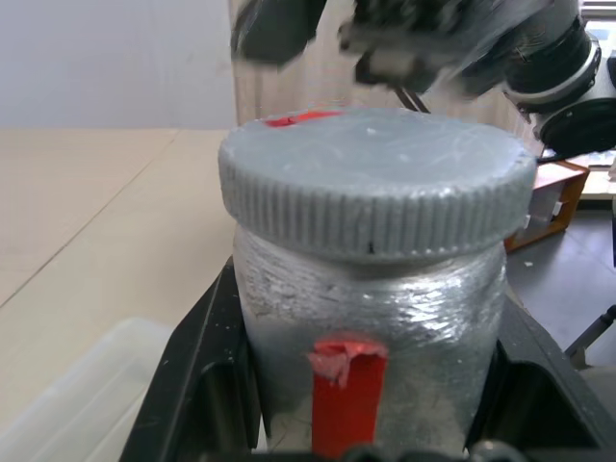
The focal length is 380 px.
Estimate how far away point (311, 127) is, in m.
0.07
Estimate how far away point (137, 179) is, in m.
0.50
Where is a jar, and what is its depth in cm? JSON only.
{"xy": [397, 273], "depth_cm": 5.4}
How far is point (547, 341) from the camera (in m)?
0.06
